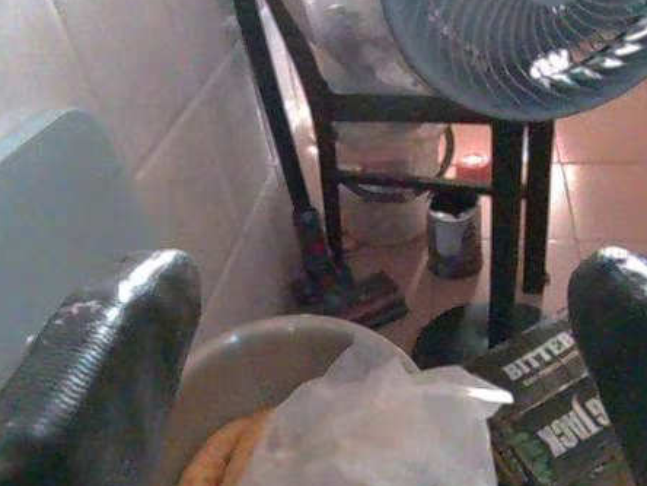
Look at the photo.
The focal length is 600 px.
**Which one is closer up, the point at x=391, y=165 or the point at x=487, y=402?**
The point at x=487, y=402

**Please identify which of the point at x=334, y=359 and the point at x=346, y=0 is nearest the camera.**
The point at x=334, y=359

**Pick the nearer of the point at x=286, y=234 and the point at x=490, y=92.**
The point at x=490, y=92

